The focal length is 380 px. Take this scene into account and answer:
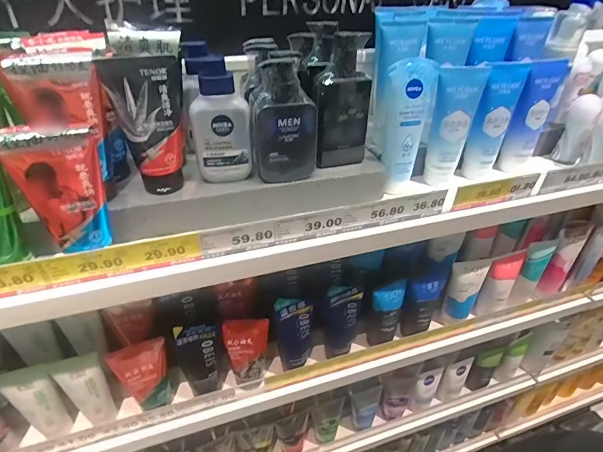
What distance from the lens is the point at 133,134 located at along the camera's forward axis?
1.303ft

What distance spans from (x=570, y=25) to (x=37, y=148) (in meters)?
0.617

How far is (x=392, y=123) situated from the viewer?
47.4 cm

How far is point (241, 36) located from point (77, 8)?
219 millimetres

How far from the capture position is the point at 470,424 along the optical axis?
105.9 centimetres

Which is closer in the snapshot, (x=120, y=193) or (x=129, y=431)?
(x=120, y=193)

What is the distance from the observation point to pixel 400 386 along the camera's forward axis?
32.24 inches

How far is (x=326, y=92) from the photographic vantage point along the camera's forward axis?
1.469 feet

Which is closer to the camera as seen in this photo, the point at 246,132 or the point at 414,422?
the point at 246,132

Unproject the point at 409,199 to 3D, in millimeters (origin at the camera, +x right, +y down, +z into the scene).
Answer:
(134, -33, 469)

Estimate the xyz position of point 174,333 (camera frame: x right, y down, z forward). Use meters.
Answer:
(-0.171, 0.146, 0.512)

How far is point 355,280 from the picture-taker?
2.060 feet

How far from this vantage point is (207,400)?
57.7 centimetres

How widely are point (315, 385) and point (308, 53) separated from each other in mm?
511

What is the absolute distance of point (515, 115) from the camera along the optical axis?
20.05 inches

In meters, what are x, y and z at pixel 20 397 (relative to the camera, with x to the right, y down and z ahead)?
(-0.353, 0.216, 0.475)

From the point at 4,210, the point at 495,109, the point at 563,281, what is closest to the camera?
the point at 4,210

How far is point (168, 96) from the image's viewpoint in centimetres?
39.8

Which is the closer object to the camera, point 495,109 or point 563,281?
point 495,109

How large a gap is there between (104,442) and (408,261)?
54.8cm

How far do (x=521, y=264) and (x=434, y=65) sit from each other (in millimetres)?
401

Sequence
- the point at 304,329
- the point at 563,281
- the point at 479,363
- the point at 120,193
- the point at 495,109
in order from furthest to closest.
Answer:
the point at 479,363, the point at 563,281, the point at 304,329, the point at 495,109, the point at 120,193

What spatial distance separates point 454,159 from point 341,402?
0.538 metres
